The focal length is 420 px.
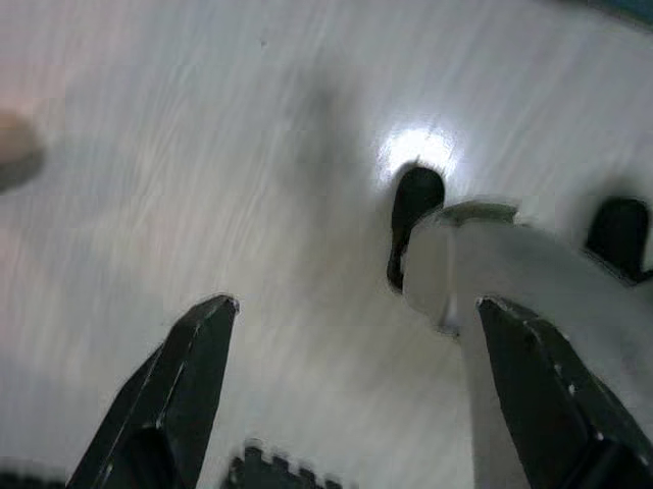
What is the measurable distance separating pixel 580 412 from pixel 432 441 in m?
0.69

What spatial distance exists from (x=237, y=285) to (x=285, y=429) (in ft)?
0.89

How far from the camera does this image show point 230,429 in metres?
0.72

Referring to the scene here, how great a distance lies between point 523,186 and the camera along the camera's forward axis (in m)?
0.58

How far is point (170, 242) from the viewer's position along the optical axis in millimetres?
653

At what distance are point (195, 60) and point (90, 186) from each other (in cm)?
26.0

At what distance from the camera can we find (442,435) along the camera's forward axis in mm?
678

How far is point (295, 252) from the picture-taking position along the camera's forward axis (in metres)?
0.63

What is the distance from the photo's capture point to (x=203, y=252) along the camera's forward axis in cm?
65.0

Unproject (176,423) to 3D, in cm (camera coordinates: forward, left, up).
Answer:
(7.0, 2.6, -3.1)

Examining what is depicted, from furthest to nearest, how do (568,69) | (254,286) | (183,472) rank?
(254,286) > (568,69) > (183,472)

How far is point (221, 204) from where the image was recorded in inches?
24.65

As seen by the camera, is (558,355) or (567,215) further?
(567,215)

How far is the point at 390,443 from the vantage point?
2.282 ft

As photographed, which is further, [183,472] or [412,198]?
[412,198]

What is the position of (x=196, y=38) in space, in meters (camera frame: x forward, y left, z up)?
(0.575, 0.187, 0.287)

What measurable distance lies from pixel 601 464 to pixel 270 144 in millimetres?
573

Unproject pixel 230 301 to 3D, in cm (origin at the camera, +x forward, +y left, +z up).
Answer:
(11.7, 2.8, -1.7)

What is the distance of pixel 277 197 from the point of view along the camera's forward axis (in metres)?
0.62

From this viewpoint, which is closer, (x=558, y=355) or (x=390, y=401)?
(x=558, y=355)

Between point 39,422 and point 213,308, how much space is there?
941 millimetres

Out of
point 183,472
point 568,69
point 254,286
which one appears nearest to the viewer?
point 183,472

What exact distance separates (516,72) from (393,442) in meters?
0.60
